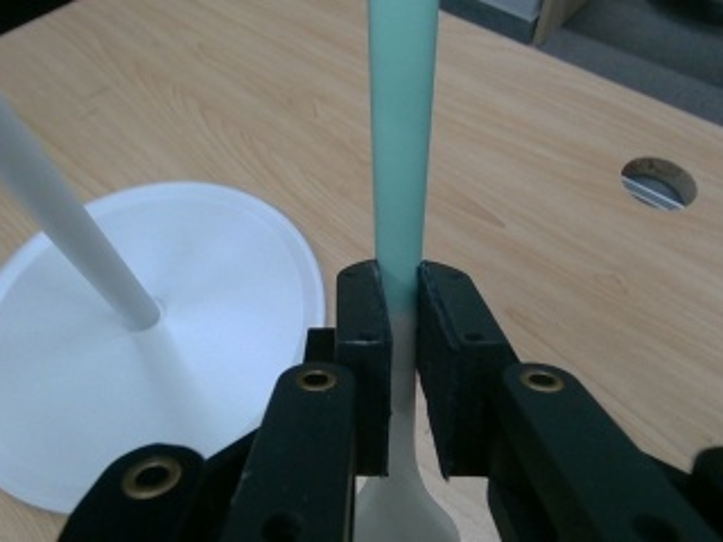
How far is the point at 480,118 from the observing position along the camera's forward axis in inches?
15.00

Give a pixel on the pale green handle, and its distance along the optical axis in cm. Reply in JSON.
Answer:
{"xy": [403, 136], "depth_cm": 8.1}

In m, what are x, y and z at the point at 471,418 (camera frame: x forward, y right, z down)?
(0.079, 0.018, 0.024)

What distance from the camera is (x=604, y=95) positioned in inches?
15.48

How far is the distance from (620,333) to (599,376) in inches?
1.23

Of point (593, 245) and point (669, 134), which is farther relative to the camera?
point (669, 134)

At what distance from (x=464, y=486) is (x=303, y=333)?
11.3cm

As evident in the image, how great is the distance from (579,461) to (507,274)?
0.256 meters

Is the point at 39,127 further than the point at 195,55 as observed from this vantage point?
No

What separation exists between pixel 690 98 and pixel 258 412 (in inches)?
56.01

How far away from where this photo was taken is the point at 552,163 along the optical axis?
0.353 m

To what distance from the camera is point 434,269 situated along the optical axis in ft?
0.332

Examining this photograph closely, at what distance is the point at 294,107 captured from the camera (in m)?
0.394

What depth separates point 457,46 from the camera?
1.423 ft

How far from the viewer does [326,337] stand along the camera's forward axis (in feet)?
0.299

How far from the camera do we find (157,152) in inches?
14.56

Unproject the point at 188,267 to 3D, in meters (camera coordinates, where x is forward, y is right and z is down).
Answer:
(0.298, -0.105, -0.002)

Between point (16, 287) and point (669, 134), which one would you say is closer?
point (16, 287)
